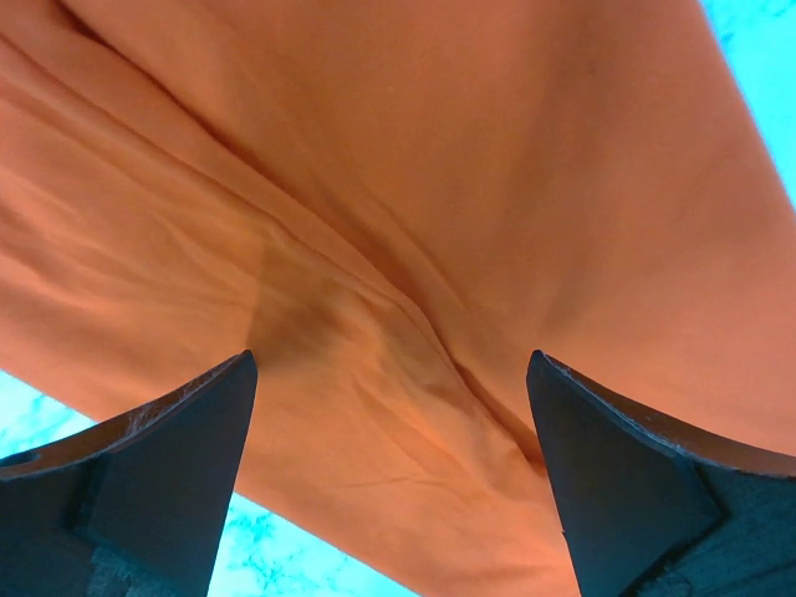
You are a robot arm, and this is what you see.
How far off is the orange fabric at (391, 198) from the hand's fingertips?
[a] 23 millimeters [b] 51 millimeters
b
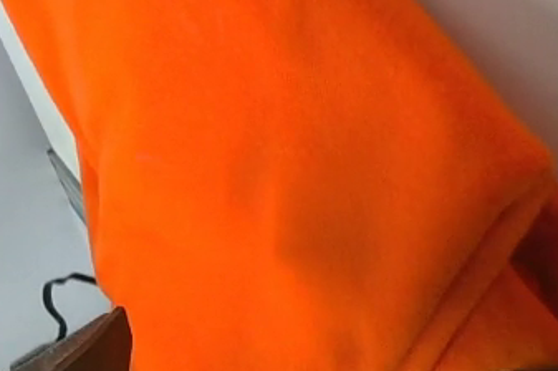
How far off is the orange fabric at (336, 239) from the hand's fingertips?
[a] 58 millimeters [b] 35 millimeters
b
